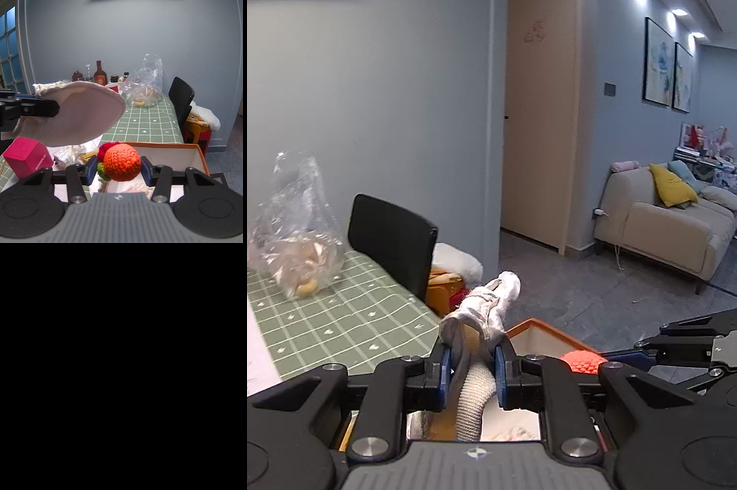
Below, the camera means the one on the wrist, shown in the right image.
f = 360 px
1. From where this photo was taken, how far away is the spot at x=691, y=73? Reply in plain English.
The spot at x=691, y=73 is at a depth of 3.6 m.
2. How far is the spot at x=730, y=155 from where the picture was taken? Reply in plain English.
The spot at x=730, y=155 has a depth from the camera of 4.0 m.
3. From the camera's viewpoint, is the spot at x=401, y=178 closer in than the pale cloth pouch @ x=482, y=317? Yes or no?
no
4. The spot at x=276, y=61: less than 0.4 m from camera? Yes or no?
no
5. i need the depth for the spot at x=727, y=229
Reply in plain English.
The spot at x=727, y=229 lies at roughly 2.4 m from the camera.
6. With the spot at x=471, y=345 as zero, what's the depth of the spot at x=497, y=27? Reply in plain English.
The offset in depth of the spot at x=497, y=27 relative to the spot at x=471, y=345 is 1.2 m.
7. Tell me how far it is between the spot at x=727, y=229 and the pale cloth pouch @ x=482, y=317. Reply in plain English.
The actual distance between the spot at x=727, y=229 and the pale cloth pouch @ x=482, y=317 is close to 3.0 m.
